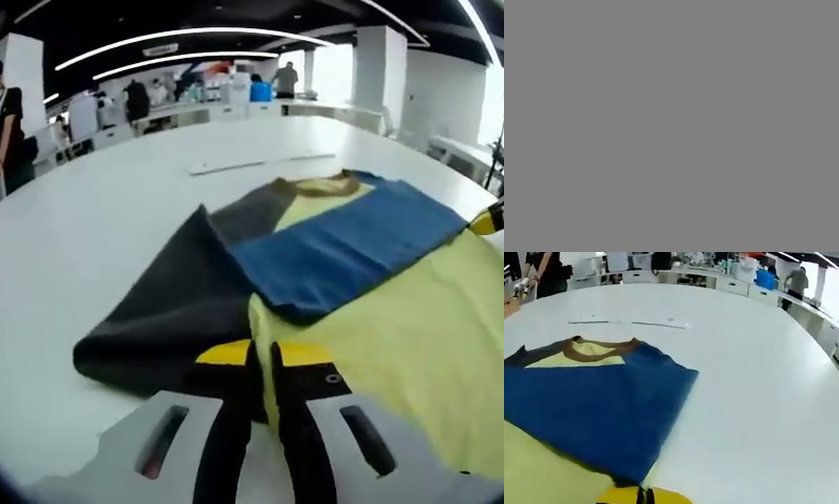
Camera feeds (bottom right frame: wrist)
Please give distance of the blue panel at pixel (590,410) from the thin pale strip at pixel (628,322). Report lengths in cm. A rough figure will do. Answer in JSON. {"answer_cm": 25}
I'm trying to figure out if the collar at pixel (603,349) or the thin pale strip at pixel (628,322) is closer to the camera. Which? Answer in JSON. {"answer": "collar"}
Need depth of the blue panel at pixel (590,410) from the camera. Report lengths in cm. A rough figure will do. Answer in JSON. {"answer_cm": 15}
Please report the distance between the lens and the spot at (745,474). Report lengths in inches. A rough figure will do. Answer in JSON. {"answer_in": 5}
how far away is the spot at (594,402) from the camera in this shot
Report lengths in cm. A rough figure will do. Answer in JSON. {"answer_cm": 16}
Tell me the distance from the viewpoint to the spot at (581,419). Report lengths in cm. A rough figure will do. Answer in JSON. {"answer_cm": 14}
